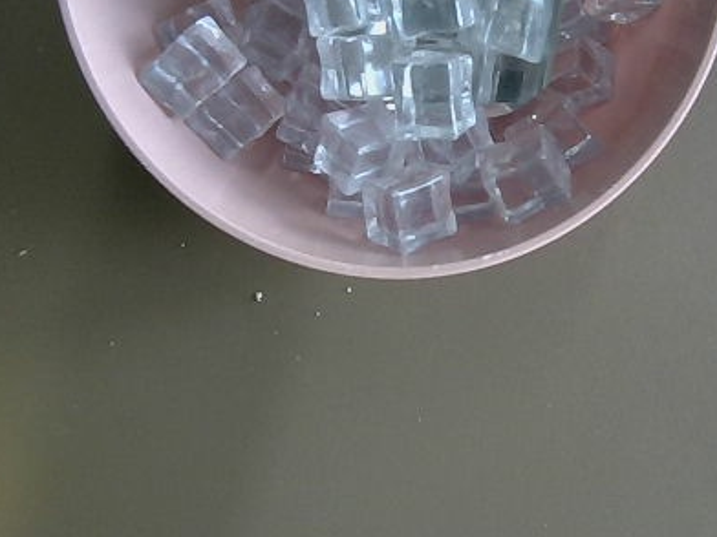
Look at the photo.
Depth reading at the spot at (253, 439) (mm)? A rough figure will do. Reply in plain English.
That's 365 millimeters.
For this image, determine the depth of the spot at (386, 269). Use mm. A rough figure will do. Reply in plain English.
Roughly 256 millimeters.
How far would I have to move to get from the spot at (386, 269) to the spot at (21, 232) in a straight line (mm)? A rough figure will do. Reply in plain English.
Approximately 184 millimeters.
Checking: how far is the spot at (306, 368) from my camera right now (mm)? A rough figure will do. Reply in plain English.
Estimated at 359 millimeters.
How far does the camera sit from the spot at (21, 232) (mm)? A rough figure will do. Reply in plain English.
That's 365 millimeters.
Find the distance between the spot at (11, 221) and the spot at (253, 439). Use mm. A rough figure will do. Reply in plain English.
That's roughly 134 millimeters.
How far away from the viewer does the spot at (300, 362) sit (mm)? A rough figure will do. Reply in plain English.
I'd estimate 359 millimeters.
